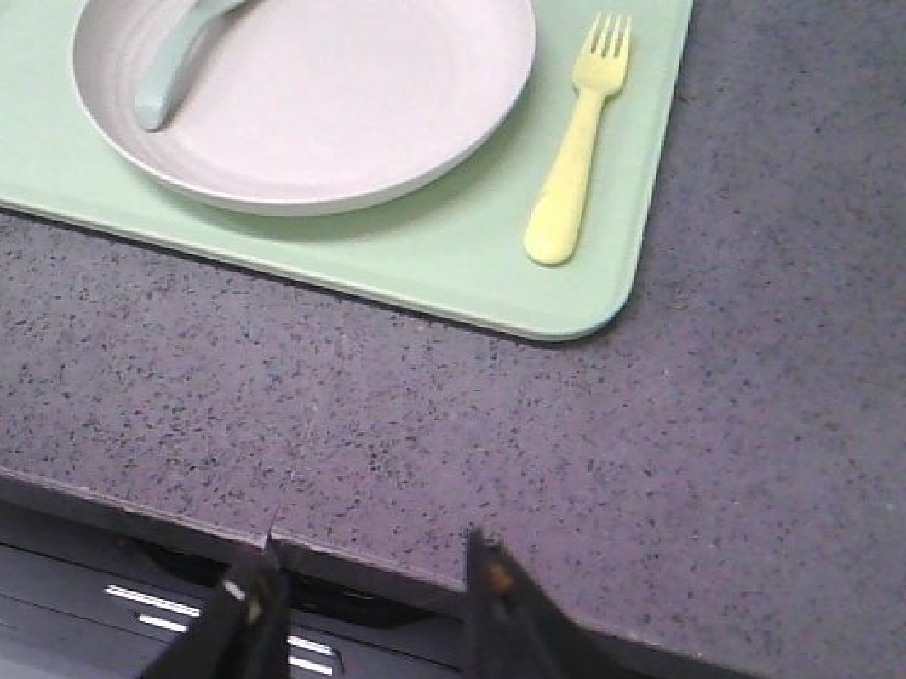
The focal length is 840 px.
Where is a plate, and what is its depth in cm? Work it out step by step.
Pixel: (324, 106)
Edge pixels: (84, 108), (511, 108)
Size in the image = 511 − 84 = 427 px
Physical size ≈ 19.6 cm
Depth = focal length × physical size ÷ size in the image = 840 × 19.6 ÷ 427 = 38.6 cm
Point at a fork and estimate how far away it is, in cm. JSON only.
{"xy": [605, 51], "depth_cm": 43.5}
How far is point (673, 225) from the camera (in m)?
0.382
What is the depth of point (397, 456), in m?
0.331
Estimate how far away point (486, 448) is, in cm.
33.2
